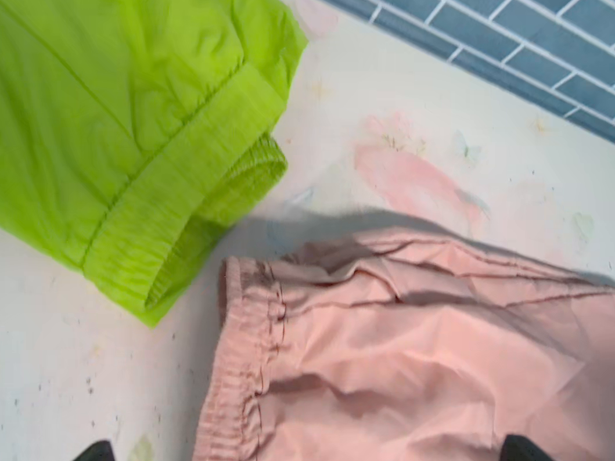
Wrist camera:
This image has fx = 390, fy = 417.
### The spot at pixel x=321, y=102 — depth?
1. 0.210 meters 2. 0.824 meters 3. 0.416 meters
3. 0.416 meters

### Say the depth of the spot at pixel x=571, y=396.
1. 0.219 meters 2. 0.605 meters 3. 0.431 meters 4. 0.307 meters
3. 0.431 meters

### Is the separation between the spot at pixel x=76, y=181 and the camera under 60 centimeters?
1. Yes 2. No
1. Yes

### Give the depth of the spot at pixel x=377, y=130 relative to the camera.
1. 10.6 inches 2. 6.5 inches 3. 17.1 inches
3. 17.1 inches

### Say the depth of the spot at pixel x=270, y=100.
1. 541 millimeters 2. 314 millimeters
2. 314 millimeters

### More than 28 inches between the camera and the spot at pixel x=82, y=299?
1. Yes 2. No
2. No

